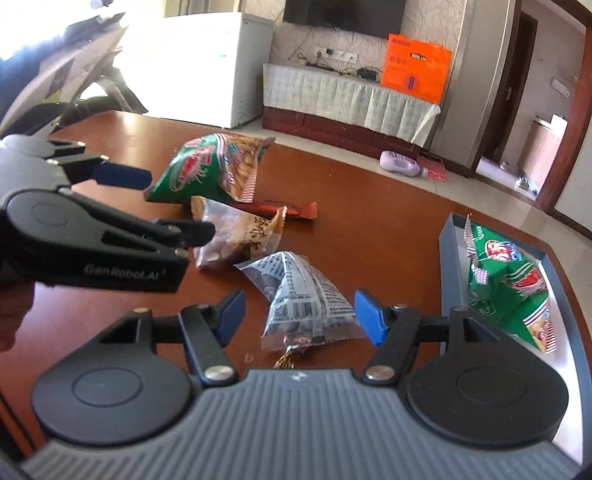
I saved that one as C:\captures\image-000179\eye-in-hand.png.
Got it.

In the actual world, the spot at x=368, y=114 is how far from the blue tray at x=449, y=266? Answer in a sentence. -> The 3D distance between the spot at x=368, y=114 and the blue tray at x=449, y=266 comes to 161 cm.
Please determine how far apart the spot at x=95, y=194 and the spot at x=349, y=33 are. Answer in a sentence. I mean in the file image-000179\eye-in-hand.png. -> Measured point to point, the spot at x=95, y=194 and the spot at x=349, y=33 are 210 cm apart.
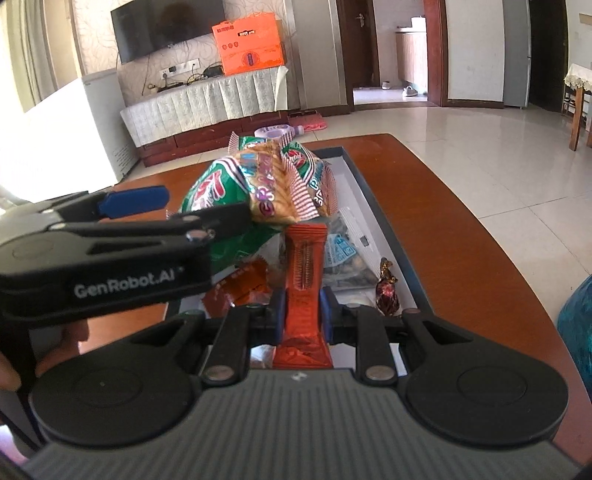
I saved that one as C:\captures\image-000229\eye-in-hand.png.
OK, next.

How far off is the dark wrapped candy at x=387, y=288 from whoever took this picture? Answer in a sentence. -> Looking through the camera, the dark wrapped candy at x=387, y=288 is about 18 cm away.
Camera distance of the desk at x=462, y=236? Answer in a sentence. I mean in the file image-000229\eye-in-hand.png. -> In camera coordinates, the desk at x=462, y=236 has a depth of 24 cm.
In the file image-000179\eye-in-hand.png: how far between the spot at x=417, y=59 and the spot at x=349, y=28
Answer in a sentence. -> The spot at x=417, y=59 and the spot at x=349, y=28 are 65 cm apart.
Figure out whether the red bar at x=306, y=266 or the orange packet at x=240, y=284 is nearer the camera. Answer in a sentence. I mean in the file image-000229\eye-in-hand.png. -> Of the orange packet at x=240, y=284 and the red bar at x=306, y=266, the camera is closer to the red bar.
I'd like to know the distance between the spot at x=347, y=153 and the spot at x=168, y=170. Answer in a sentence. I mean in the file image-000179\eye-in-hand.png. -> The distance from the spot at x=347, y=153 to the spot at x=168, y=170 is 167 cm.
